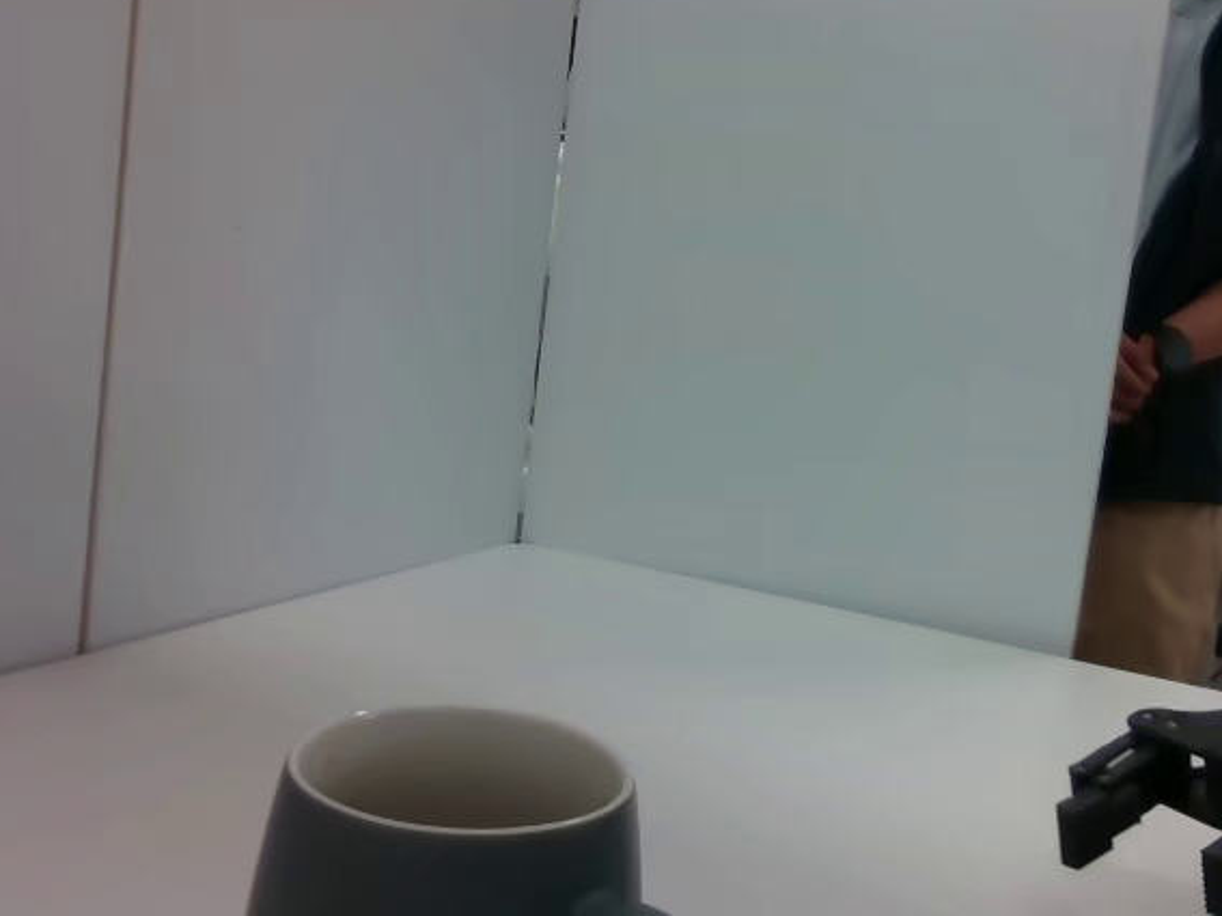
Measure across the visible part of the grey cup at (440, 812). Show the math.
Physical size ≈ 7.7 cm
Opposite edges: (272, 812), (634, 812)
Size in pixels = 634 - 272 = 362 px
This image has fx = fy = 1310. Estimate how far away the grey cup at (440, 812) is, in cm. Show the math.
Distance = focal length * physical size / size in pixels = 1310 * 7.7 / 362 = 27.9 cm
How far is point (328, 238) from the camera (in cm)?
73.0
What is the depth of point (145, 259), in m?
0.611
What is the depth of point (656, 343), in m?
0.948
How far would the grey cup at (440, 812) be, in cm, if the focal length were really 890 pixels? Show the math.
Distance = focal length * physical size / size in pixels = 890 * 7.7 / 362 = 18.9 cm
